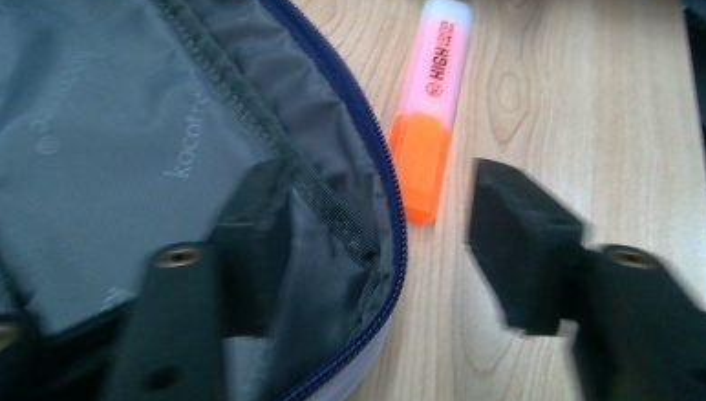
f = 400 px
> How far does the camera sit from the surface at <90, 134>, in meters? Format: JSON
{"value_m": 0.142}
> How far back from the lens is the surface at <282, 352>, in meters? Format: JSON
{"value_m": 0.114}
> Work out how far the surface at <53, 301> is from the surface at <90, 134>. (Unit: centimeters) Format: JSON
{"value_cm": 5.8}
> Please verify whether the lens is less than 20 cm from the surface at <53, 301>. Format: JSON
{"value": true}
